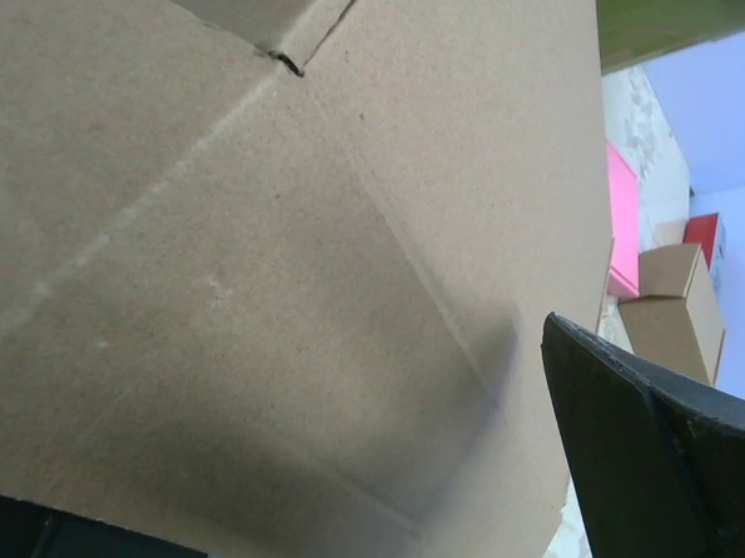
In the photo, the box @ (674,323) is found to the right of the gripper.
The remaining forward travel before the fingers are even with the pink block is 27.4 centimeters.
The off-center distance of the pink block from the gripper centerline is 21.0 centimeters right.
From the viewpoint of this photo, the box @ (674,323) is 45.5 centimeters away.
